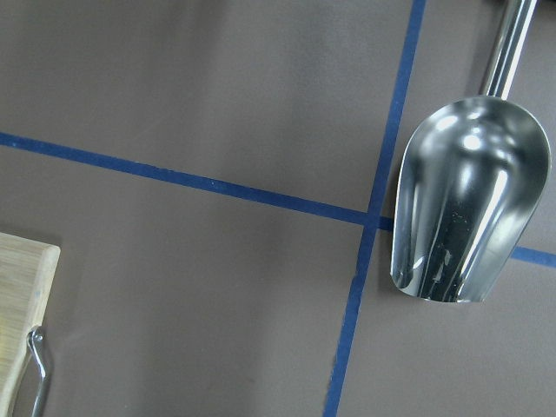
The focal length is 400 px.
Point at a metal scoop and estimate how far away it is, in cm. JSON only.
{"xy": [469, 195], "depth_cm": 28.5}
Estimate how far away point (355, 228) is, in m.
0.312
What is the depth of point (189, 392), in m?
0.307
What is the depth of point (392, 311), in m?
0.308
